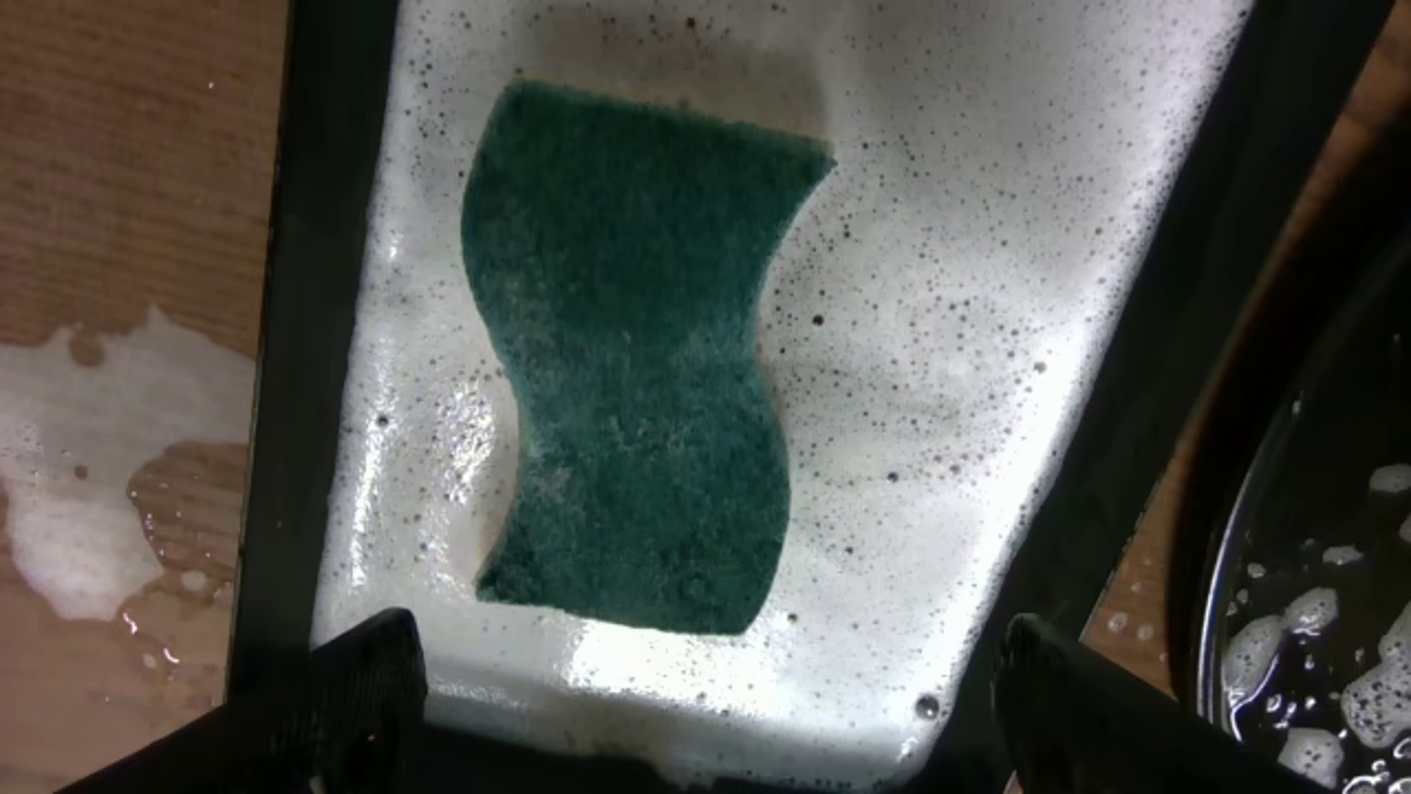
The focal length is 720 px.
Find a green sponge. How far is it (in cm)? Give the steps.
Position in the image: (640, 398)
Edge pixels: (594, 617), (658, 107)
Apparent size = sqrt((658 - 594)**2 + (617 - 107)**2) = 514 px
True size ~ 12.3 cm
Distance from the camera = focal length * true size / apparent size = 720 * 12.3 / 514 = 17.2 cm
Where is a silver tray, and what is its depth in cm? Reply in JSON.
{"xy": [968, 263], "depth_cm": 17.0}
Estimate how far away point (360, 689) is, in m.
0.079
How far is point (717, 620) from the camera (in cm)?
19.0
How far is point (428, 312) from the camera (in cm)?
16.6
